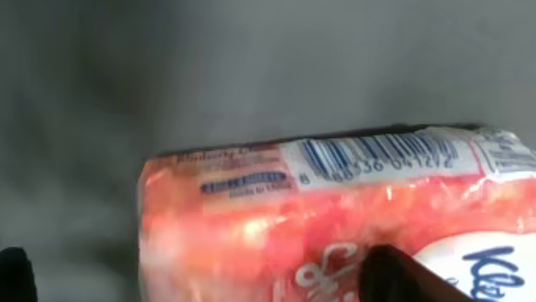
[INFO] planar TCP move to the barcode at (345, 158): Right by 1.0 inches / up by 0.9 inches
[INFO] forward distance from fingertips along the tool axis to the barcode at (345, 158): 0.2 inches
